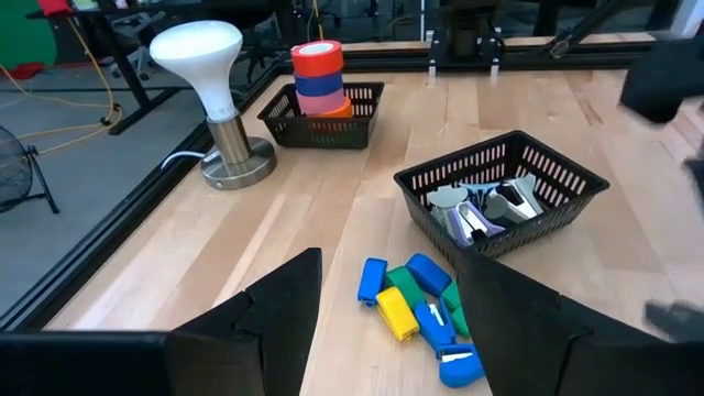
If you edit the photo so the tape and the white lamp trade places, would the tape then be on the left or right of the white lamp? left
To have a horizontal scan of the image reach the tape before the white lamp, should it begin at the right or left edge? right
